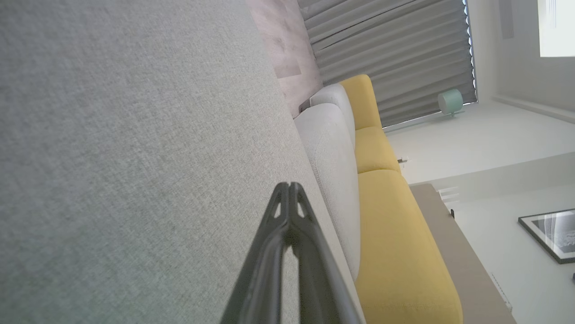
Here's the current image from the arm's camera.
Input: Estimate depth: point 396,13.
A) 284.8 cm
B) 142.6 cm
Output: A)
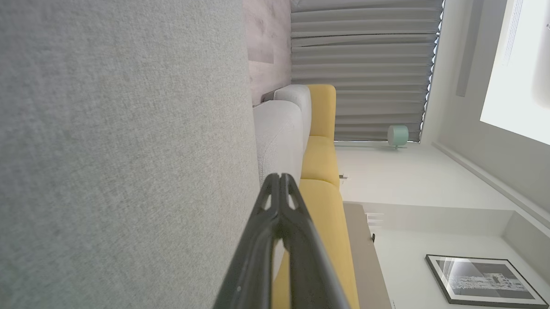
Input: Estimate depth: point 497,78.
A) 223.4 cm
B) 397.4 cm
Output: A)
